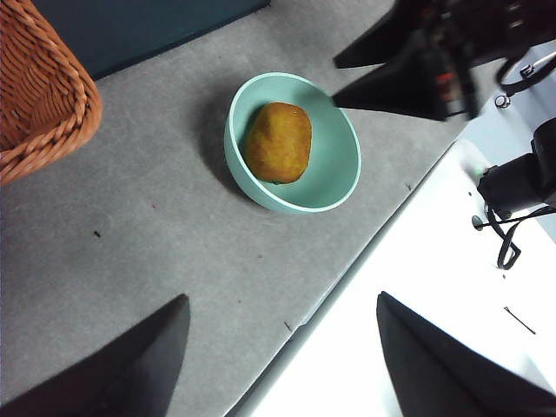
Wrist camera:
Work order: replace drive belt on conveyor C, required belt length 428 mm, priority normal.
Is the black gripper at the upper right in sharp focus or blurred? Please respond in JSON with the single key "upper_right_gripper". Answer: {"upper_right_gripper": "blurred"}
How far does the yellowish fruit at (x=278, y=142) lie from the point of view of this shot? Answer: ~31.6 cm
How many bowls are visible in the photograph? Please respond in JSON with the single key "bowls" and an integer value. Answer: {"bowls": 1}
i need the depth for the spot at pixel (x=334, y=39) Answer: ~45.8 cm
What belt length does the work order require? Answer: The work order requires a belt length of 428 mm.
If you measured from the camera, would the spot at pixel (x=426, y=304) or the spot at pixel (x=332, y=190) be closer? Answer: the spot at pixel (x=332, y=190)
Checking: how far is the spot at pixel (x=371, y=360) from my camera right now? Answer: ~34.7 cm
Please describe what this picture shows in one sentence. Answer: The picture shows a pale green bowl holding a lumpy, brownish-orange object on a grey surface, with part of a woven basket at the left and black gripper parts at the bottom and upper right.
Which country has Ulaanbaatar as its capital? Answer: Ulaanbaatar is the capital of Mongolia.
